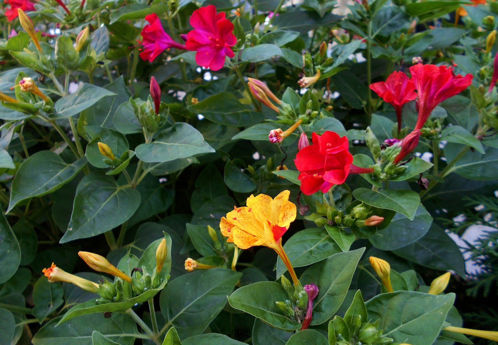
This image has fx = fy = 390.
From end to end, how long is the yellow bud at <69, 278>? Use centimetres.
=> 2.9
how wide would u say the red flower at <326, 163> is
Use centimetres.
=> 2.7
how far away is the red flower at <326, 163> from the camera in this shot
Use centimetres.
=> 17.9
